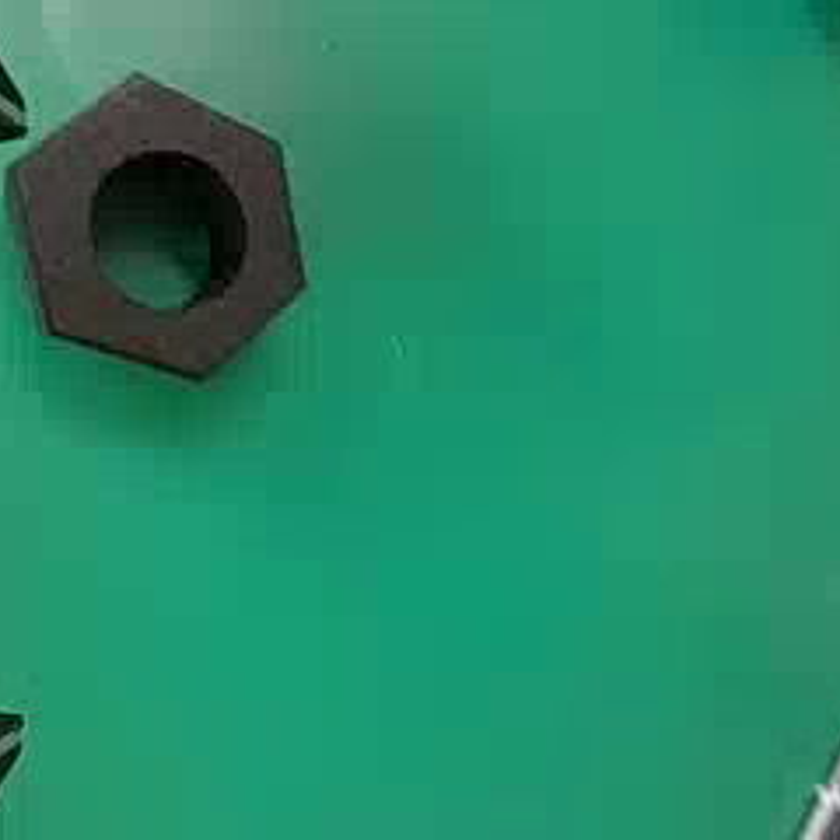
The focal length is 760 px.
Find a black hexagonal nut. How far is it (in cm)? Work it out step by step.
Pixel: (148, 120)
Endpoints: (43, 321), (278, 145)
Apparent size = sqrt((278 - 43)**2 + (321 - 145)**2) = 294 px
True size ~ 9.8 cm
Distance from the camera = focal length * true size / apparent size = 760 * 9.8 / 294 = 25.3 cm
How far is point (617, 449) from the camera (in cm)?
41.6
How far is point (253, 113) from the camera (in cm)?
30.7
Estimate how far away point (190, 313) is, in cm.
25.3
